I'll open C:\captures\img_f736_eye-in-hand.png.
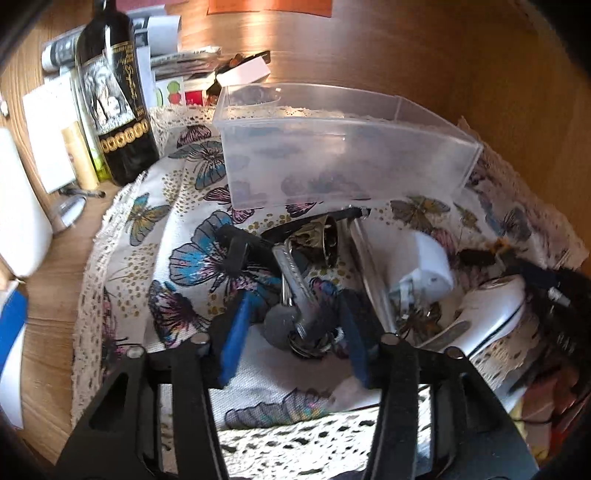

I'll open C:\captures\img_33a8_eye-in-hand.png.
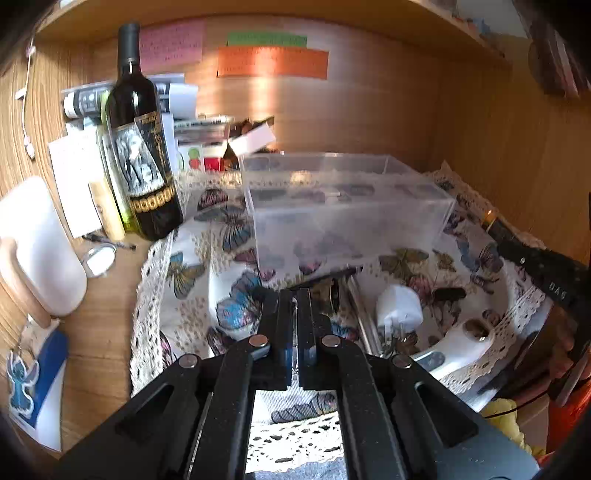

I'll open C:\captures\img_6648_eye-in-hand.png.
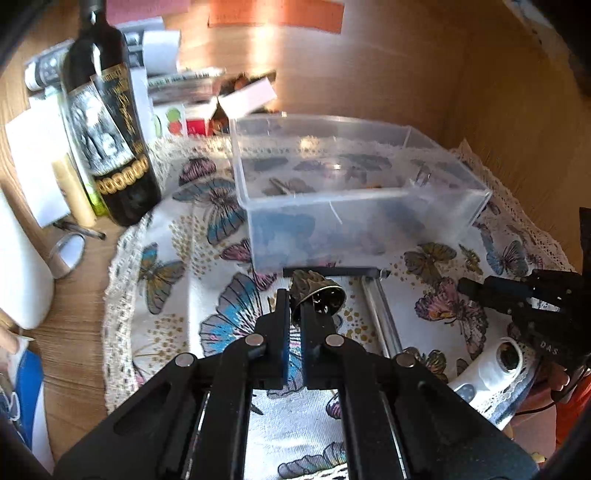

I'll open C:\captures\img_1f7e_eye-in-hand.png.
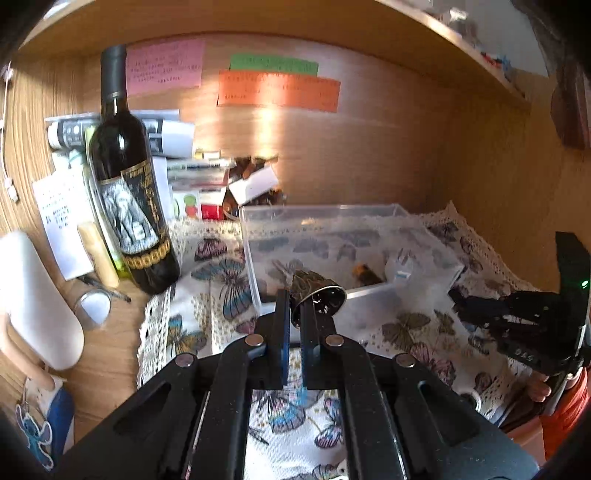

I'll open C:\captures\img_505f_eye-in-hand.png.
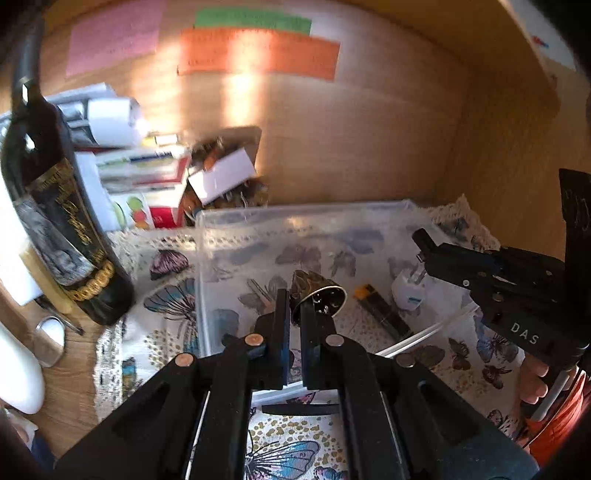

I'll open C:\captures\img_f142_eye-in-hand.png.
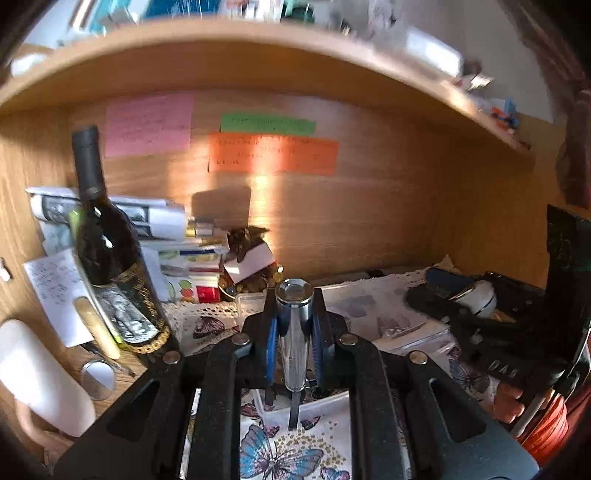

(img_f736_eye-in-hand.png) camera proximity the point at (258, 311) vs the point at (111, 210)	point at (258, 311)
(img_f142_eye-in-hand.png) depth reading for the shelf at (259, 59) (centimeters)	13
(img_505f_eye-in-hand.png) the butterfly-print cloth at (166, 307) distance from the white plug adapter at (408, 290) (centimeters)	25
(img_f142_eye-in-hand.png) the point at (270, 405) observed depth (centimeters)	16
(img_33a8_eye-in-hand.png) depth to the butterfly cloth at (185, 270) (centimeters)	22
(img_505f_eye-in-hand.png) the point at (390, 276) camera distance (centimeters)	27
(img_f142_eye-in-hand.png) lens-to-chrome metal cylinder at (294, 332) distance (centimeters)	11
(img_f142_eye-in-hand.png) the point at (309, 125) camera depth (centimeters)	32
